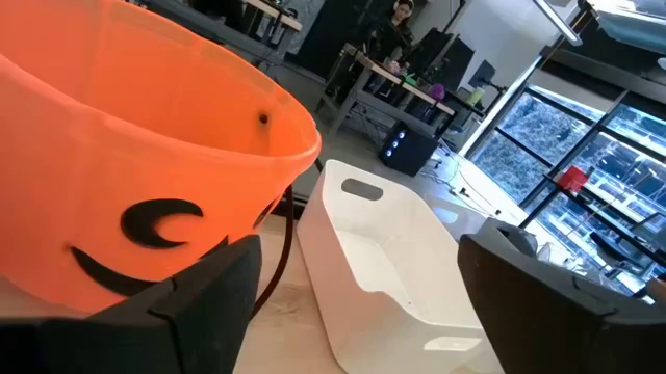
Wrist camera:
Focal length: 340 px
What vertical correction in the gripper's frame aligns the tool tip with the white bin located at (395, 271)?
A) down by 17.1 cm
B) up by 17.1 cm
A) down by 17.1 cm
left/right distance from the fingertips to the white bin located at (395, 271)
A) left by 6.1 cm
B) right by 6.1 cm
B) right by 6.1 cm
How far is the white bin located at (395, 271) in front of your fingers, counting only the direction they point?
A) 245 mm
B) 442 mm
A) 245 mm
